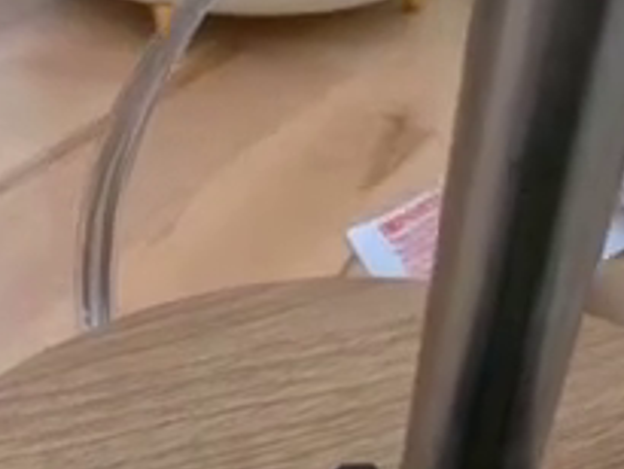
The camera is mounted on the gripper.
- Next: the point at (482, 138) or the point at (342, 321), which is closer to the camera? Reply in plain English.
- The point at (482, 138) is in front.
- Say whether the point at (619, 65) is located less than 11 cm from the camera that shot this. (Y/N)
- Y
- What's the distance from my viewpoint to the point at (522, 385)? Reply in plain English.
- 7.1 cm from the camera.
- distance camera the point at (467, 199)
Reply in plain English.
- That's 6.7 cm.
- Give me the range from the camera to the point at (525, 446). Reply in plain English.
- Roughly 7.5 cm.
